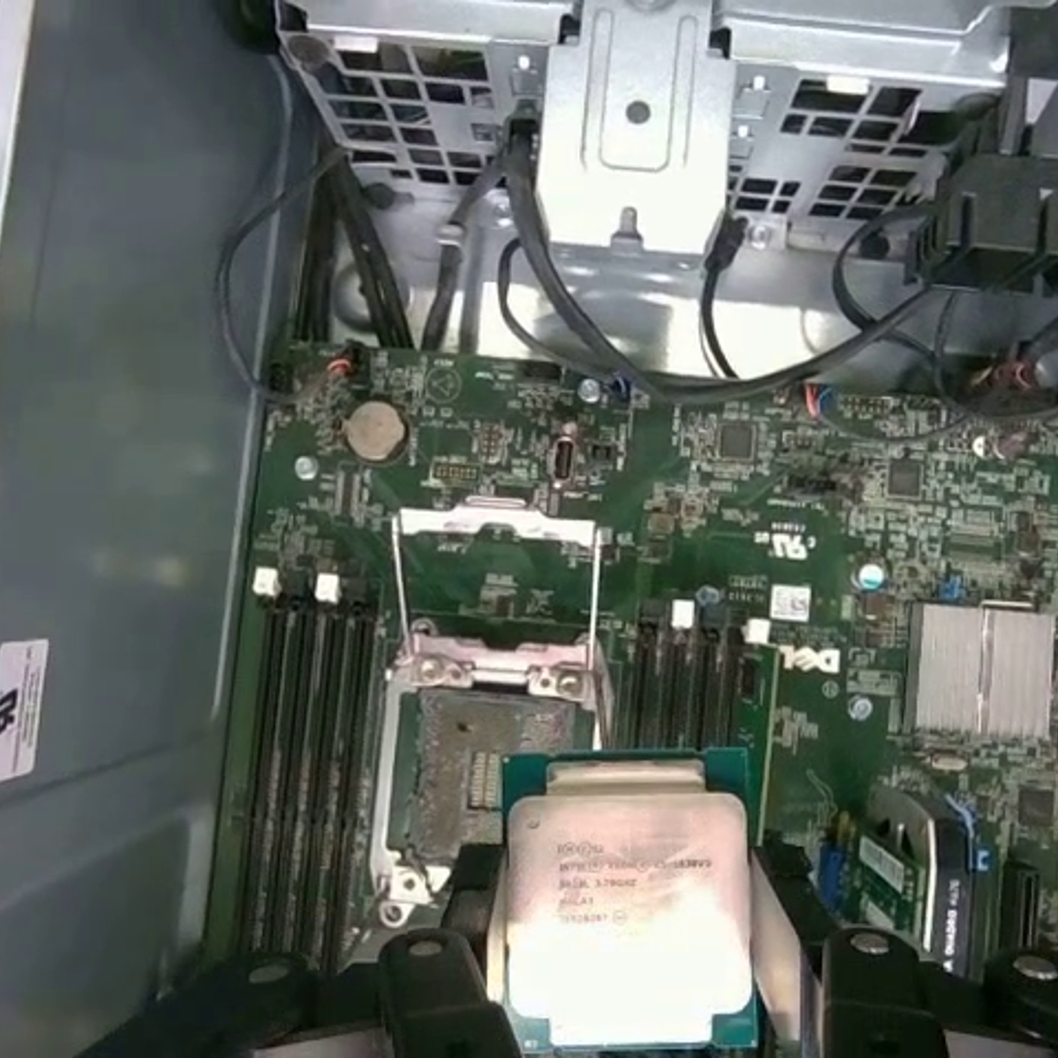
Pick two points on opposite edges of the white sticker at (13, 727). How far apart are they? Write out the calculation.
Real size ≈ 3.0 cm
Edge pixels: (7, 781), (24, 641)
Size in the image = √((24 - 7)² + (781 - 641)²) = 141 px
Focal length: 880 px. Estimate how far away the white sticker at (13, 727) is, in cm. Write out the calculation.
Depth = focal length · real size / size in the image = 880 · 3.0 / 141 = 18.7 cm
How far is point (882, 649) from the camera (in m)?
0.29
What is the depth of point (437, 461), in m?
0.30
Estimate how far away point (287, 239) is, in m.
0.31
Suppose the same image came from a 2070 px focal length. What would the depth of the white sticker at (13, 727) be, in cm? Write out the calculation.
Depth = focal length · real size / size in the image = 2070 · 3.0 / 141 = 44.0 cm
